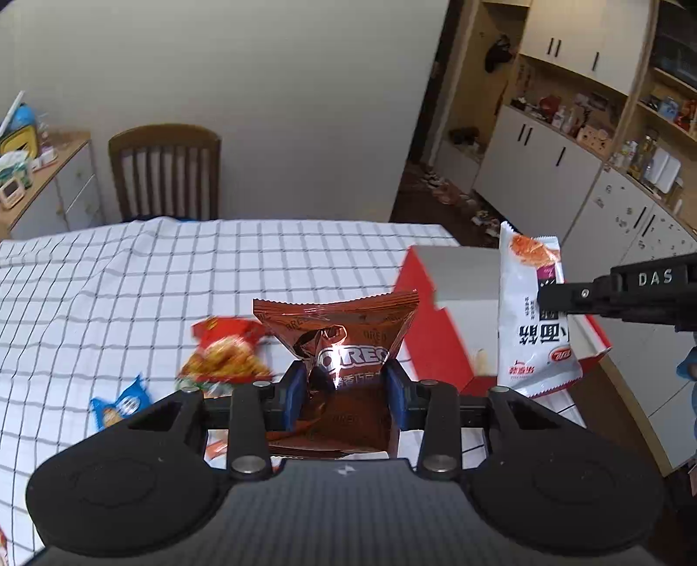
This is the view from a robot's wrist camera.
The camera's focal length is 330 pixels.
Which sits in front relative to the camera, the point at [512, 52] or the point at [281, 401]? point at [281, 401]
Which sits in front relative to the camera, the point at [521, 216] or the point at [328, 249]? point at [328, 249]
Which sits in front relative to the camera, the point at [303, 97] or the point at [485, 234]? point at [303, 97]
